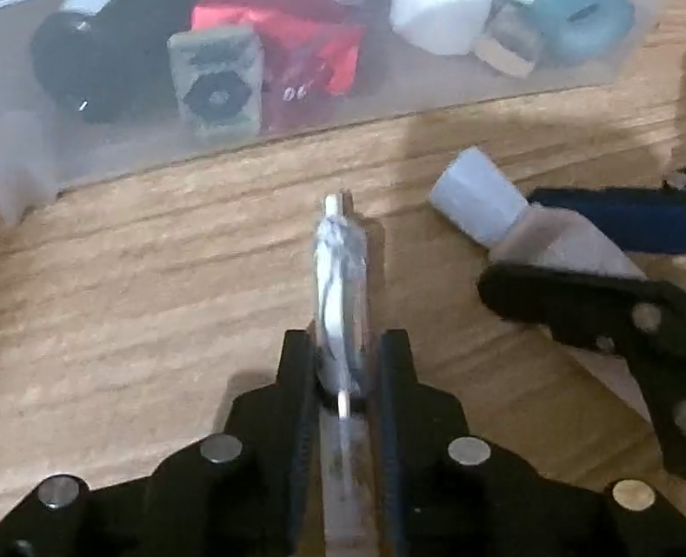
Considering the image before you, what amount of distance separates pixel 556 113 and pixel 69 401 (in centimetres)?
19.4

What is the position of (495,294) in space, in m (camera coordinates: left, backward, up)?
(-0.041, -0.140, -0.005)

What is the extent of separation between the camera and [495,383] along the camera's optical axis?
137 millimetres

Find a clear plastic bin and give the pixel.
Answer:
(527, 87)

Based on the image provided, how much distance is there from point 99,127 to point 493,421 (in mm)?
129

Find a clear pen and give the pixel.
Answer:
(344, 295)

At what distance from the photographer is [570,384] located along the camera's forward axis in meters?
0.138

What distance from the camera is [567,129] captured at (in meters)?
0.187

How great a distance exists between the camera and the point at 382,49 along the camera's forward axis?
0.471 ft

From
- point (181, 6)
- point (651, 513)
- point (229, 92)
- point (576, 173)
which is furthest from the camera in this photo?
point (576, 173)

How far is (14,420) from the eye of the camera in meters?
0.115

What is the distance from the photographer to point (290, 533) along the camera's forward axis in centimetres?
7.3

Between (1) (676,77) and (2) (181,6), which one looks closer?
(2) (181,6)

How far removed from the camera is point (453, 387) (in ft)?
0.443

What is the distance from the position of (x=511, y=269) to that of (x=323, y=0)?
84 mm

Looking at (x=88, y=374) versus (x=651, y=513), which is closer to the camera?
(x=651, y=513)

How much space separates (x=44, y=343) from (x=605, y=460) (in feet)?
0.502

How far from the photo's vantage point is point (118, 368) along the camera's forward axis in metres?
0.127

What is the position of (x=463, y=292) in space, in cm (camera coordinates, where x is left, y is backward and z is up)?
(-3.4, -14.9, -0.4)
